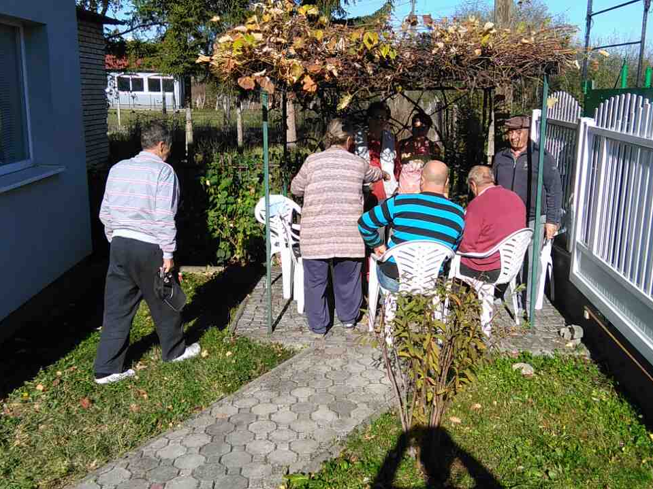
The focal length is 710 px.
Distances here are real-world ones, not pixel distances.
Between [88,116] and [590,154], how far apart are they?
9037mm

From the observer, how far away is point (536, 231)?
19.8 feet

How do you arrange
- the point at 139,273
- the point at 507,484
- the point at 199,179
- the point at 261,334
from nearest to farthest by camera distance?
the point at 507,484
the point at 139,273
the point at 261,334
the point at 199,179

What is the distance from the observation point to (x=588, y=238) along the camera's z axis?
6245 mm

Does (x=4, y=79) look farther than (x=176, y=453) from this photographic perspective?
Yes

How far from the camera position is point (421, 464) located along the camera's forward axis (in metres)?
3.94

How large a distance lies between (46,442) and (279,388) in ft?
4.97

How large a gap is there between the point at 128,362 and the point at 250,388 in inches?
49.9

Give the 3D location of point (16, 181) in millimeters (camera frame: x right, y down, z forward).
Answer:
(-2733, -559, 6277)

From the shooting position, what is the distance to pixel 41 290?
22.4 feet

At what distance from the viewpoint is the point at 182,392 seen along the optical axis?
5019 mm

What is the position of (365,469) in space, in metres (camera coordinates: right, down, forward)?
(0.22, 1.25, 3.92)

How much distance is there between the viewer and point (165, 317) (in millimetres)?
5303

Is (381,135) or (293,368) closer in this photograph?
(293,368)

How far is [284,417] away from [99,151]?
979cm

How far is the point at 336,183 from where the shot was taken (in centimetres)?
554

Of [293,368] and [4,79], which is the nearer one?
[293,368]

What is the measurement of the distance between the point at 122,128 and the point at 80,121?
61.9ft

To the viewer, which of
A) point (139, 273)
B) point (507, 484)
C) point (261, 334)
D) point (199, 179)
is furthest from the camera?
point (199, 179)

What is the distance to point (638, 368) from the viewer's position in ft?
15.7

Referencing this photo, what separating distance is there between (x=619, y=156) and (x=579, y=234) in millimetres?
1136

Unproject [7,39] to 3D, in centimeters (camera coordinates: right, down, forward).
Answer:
(-308, -199, 688)

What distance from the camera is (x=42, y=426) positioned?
4.60m
